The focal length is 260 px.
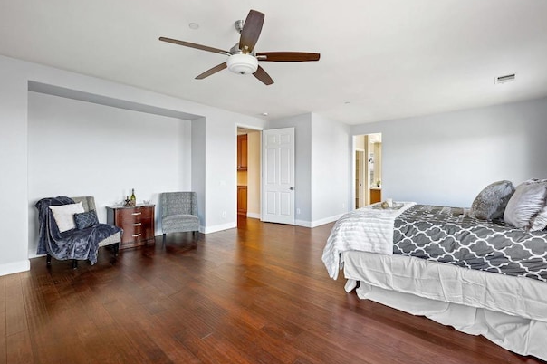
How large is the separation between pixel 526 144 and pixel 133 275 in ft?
23.8

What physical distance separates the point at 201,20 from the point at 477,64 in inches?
137

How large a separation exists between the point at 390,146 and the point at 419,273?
204 inches

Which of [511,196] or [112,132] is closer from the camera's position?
[511,196]

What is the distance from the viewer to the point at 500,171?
5.41 m

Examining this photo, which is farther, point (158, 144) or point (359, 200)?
point (359, 200)

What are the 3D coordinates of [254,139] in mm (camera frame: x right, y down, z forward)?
(-557, -1249, 7603)

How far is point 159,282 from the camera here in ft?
9.41

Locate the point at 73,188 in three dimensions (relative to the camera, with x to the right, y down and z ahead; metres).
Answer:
(-3.22, 0.11, 4.07)

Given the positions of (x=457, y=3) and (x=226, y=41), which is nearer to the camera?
(x=457, y=3)

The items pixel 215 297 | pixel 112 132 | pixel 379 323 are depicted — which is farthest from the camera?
pixel 112 132

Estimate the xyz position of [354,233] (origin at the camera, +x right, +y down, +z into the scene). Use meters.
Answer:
(0.81, 0.52, 2.58)

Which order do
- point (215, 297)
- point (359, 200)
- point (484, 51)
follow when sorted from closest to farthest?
point (215, 297) < point (484, 51) < point (359, 200)

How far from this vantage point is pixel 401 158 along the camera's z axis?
6610 mm

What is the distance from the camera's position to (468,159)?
18.8 ft

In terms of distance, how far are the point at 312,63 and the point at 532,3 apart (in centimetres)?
200

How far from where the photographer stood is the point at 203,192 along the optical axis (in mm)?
5318

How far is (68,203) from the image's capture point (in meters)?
3.66

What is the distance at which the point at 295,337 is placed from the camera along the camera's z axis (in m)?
1.92

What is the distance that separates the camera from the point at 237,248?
423cm

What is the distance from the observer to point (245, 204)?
7935 millimetres

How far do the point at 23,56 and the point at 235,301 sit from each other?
3.88 metres

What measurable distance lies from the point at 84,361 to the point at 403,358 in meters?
2.10
